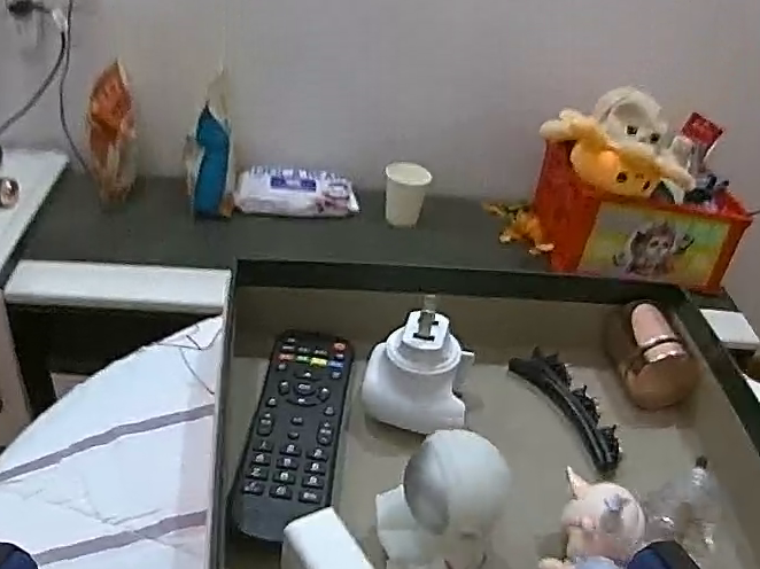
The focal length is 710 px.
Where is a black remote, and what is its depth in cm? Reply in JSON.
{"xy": [289, 434], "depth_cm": 33.6}
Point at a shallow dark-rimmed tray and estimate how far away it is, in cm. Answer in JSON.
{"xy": [745, 484], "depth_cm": 32.8}
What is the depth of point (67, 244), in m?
1.014
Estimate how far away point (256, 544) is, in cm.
29.1
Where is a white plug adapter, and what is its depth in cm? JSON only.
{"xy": [416, 371], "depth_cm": 34.4}
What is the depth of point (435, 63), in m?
1.106
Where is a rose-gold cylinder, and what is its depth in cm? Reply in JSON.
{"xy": [651, 353], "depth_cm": 37.9}
